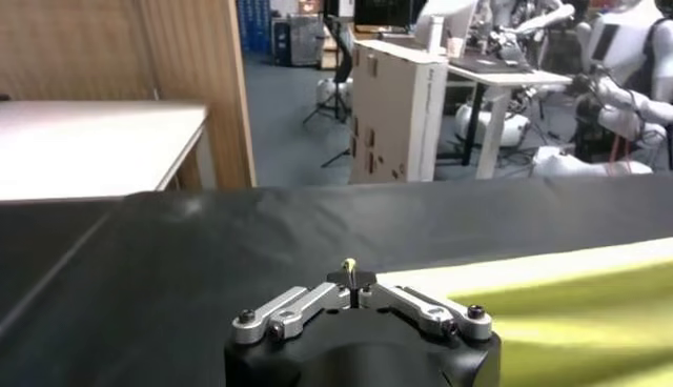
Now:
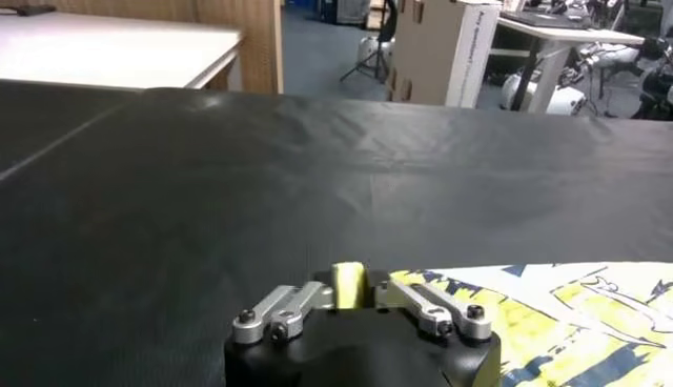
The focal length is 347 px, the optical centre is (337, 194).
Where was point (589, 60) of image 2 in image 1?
[528, 93]
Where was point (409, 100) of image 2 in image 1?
[374, 150]
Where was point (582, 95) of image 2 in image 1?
[526, 120]
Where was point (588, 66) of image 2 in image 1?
[528, 98]
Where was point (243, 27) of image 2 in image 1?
[208, 100]
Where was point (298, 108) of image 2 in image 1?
[278, 203]
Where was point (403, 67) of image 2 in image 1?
[364, 116]
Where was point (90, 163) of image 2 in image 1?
[82, 305]
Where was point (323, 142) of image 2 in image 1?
[309, 244]
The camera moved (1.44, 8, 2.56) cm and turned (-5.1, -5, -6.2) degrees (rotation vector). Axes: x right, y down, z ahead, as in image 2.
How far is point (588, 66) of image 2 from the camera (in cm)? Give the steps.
Same point in image 1: (528, 98)
Lens distortion: small
Corrected for the turn = (528, 98) rotated by (5.1, 5, 6.2) degrees = (588, 82)
Parallax in y = 82 - 66 = 16 px
Pixels from centre = 82 - 194 = -112 px
Depth = (focal length × move down - pixels from centre × move ahead) / parallax = (347 × 8 - (-112) × 2.56) / 16 = (2776 - (-286.72)) / 16 = 3062.72 / 16 = 191.4 cm
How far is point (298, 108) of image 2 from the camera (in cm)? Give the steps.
Same point in image 1: (278, 203)
Lens distortion: small
Corrected for the turn = (278, 203) rotated by (5.1, 5, 6.2) degrees = (310, 167)
Parallax in y = 167 - 108 = 59 px
Pixels from centre = 167 - 194 = -27 px
Depth = (focal length × move down - pixels from centre × move ahead) / parallax = (347 × 8 - (-27) × 2.56) / 59 = (2776 - (-69.12)) / 59 = 2845.12 / 59 = 48.2 cm
